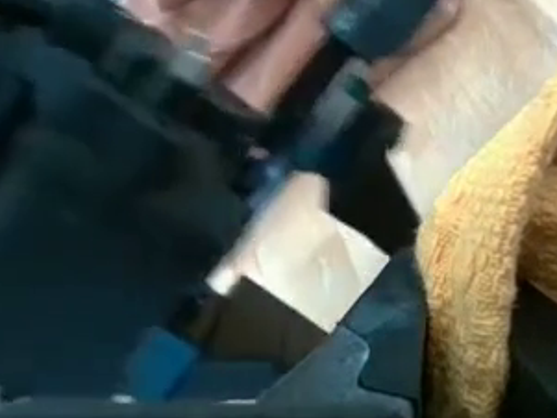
Distance of the point at 511,61 relative to the point at 457,407?
[A] 35.0 centimetres
[B] 106.7 centimetres
[C] 20.1 centimetres
[D] 61.2 centimetres
[C] 20.1 centimetres
Range to the point at 511,61?
[A] 23.8 centimetres
[B] 162.5 centimetres
[C] 45.1 centimetres
[D] 85.6 centimetres
[A] 23.8 centimetres
Which is closer to where the photo was taken from, the point at 359,139 or the point at 457,407?
[A] the point at 359,139
[B] the point at 457,407
[B] the point at 457,407
Is the camera closer to the point at 465,6 than to the point at 213,354?
[A] Yes
[B] No
[B] No
